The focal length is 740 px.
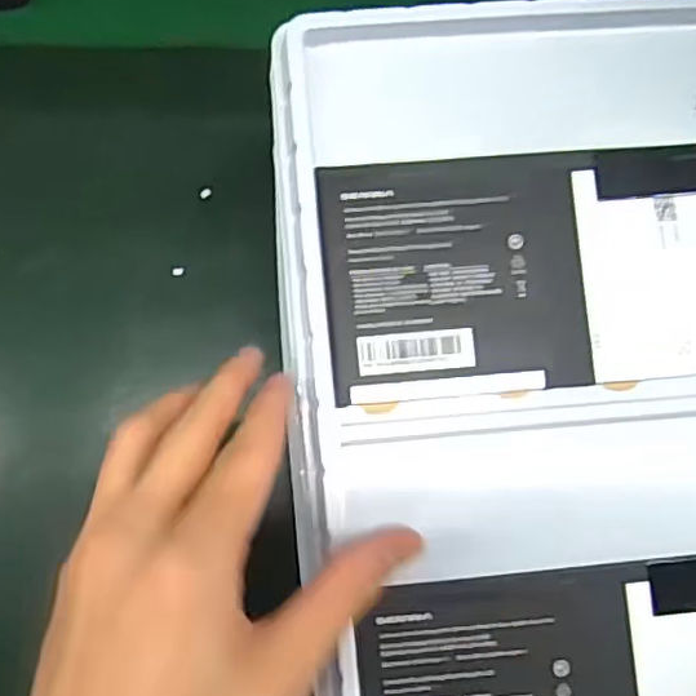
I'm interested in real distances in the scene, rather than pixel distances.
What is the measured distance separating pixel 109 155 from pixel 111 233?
0.141 ft

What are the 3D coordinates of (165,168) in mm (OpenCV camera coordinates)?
(-100, -98, 409)

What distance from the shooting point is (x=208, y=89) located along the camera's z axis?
1.350 ft

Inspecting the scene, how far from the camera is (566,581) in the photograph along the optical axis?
0.886 feet

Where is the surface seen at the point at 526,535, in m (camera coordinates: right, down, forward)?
(0.066, 0.070, 0.273)

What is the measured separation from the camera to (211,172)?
1.340 feet

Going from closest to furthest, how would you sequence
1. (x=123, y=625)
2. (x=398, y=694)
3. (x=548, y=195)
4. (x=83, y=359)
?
(x=123, y=625)
(x=398, y=694)
(x=548, y=195)
(x=83, y=359)

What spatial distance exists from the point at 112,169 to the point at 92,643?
277 mm

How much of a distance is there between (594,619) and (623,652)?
0.015 m

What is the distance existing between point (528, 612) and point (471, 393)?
0.272ft

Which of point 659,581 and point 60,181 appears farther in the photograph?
point 60,181

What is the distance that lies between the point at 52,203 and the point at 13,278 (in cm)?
4.6

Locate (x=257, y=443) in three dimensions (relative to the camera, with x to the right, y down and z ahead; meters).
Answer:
(-0.030, 0.032, 0.243)

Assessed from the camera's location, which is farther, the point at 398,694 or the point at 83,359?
the point at 83,359

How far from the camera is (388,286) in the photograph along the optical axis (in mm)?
281

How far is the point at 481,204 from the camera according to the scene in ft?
0.946

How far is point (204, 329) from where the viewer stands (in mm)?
394

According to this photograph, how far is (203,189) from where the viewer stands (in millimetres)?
408

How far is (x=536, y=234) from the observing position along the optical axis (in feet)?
0.944

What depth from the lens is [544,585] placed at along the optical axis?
26.9cm

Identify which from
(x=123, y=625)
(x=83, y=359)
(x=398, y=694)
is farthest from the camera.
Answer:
(x=83, y=359)

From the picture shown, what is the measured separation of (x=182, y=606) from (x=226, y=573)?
0.016m

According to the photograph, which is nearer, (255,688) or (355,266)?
(255,688)
